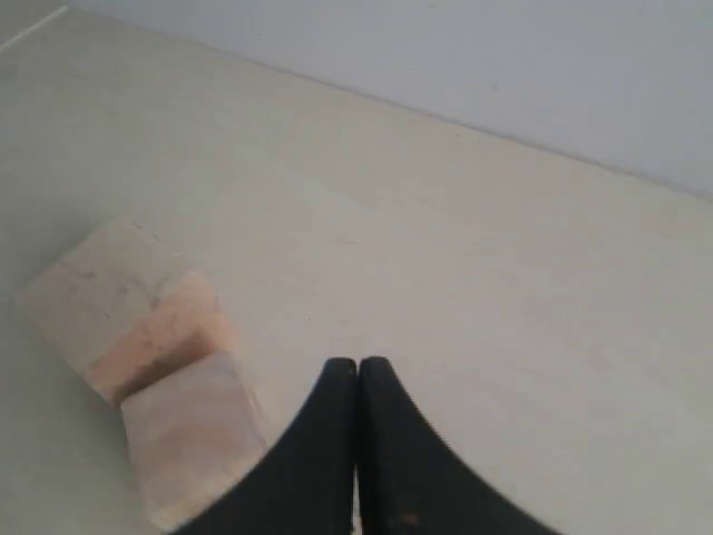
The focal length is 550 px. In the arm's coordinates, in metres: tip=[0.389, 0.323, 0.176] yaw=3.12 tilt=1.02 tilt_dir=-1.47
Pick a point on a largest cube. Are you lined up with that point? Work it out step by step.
Largest cube: at (95, 297)
Spot straight below the gripper: below the image
Gap right in the image ≈ -0.164 m
Gap up in the image ≈ 0.112 m
Image right, in the arm's axes = (cos(yaw), sin(yaw)) = (cos(3.12), sin(3.12)) = (-1.000, 0.022)
Image up, in the arm's axes = (-sin(yaw), cos(yaw)) = (-0.022, -1.000)
Move = gap right · image right + gap up · image up = -0.164 · (-1.000, 0.022) + 0.112 · (-0.022, -1.000) = (0.162, -0.116) m
New position = tip + move = (0.389, 0.323) + (0.162, -0.116) = (0.551, 0.207) m
Length of the move = √(0.162² + (-0.116)²) = 0.199 m
Lined up (within 0.02 m)? 0.199 ≥ 0.02, so no
